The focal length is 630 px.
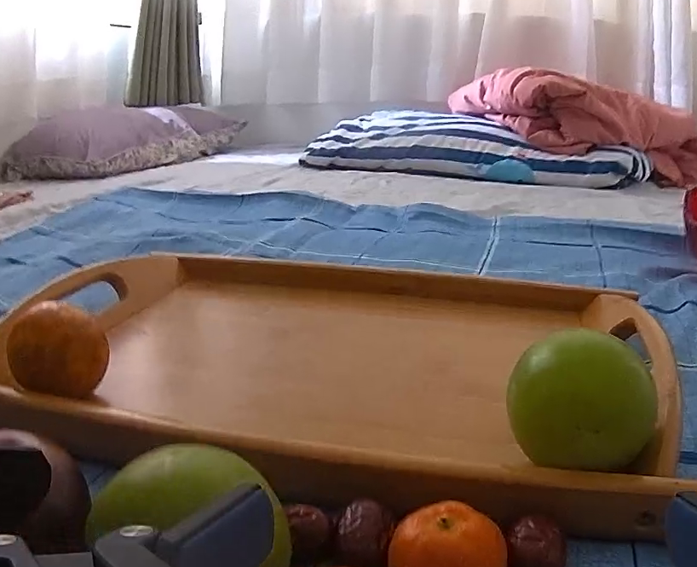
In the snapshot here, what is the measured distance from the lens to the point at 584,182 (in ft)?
3.718

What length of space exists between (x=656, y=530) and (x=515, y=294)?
9.95 inches

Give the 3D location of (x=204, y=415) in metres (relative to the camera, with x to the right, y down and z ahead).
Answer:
(-0.069, 0.060, 0.291)

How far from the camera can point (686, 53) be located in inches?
58.47

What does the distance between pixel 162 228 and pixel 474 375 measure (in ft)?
1.400

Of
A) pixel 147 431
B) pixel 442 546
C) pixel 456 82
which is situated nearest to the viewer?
pixel 442 546

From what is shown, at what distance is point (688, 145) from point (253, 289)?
1.370 metres

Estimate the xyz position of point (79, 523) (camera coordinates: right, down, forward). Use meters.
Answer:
(-0.095, 0.077, 0.192)

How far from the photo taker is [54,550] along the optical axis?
0.591 feet

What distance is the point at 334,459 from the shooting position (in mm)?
218

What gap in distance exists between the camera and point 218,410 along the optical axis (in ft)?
0.967

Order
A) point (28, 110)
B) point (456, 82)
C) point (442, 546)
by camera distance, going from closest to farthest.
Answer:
1. point (442, 546)
2. point (28, 110)
3. point (456, 82)

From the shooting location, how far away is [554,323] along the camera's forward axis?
400 millimetres

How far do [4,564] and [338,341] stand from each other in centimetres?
30.0

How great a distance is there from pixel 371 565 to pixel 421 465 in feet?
0.132

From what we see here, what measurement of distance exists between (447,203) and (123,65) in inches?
53.63

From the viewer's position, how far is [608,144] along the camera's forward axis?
117.3 centimetres

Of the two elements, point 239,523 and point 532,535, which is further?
point 532,535

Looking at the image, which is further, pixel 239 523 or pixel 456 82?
pixel 456 82

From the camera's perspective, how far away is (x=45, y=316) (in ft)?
0.913

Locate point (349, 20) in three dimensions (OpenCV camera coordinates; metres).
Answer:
(-0.021, -0.777, 1.776)

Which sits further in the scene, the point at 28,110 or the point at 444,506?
the point at 28,110

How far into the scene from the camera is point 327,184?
111.6cm
